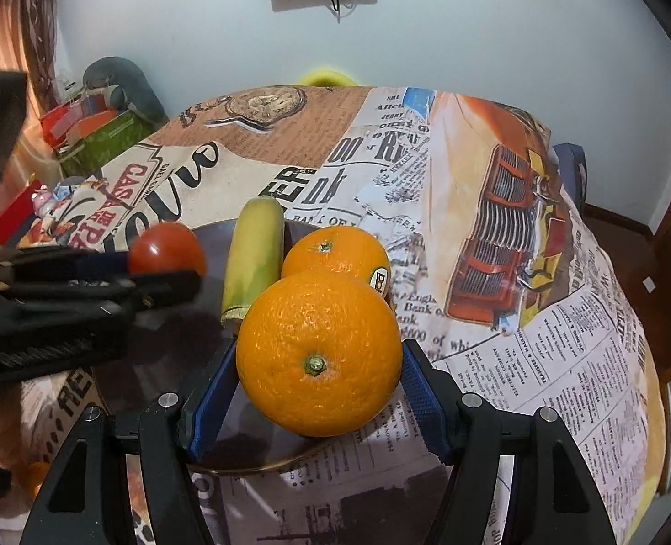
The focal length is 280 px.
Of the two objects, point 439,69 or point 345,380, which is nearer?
point 345,380

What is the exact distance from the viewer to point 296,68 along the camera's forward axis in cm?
95.0

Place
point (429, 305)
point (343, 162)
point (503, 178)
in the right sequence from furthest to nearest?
point (343, 162), point (503, 178), point (429, 305)

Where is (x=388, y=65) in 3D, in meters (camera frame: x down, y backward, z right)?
(-0.818, -0.888, 0.223)

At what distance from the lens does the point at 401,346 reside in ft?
0.347

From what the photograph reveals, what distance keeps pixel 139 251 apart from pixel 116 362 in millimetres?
72

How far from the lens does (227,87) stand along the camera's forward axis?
3.398 ft

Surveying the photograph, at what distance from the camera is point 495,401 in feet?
0.406

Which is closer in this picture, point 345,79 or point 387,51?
point 387,51

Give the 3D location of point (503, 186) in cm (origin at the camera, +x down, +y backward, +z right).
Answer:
(-8.4, -23.4, 16.6)

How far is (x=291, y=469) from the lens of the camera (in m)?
0.113

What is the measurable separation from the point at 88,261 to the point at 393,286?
19.2cm

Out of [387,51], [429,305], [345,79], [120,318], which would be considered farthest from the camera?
[345,79]

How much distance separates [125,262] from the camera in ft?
0.458

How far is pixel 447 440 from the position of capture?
64mm

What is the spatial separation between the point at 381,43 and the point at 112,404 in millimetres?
1236

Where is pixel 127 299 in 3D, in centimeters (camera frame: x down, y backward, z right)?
(1.1, -9.0, -8.3)

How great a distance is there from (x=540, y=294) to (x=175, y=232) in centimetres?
24.4

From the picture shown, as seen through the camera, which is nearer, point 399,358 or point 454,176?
point 399,358

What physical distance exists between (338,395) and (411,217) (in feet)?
0.564

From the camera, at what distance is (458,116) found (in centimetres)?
30.9

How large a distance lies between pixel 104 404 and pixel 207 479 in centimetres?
6.9

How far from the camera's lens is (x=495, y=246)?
0.197m
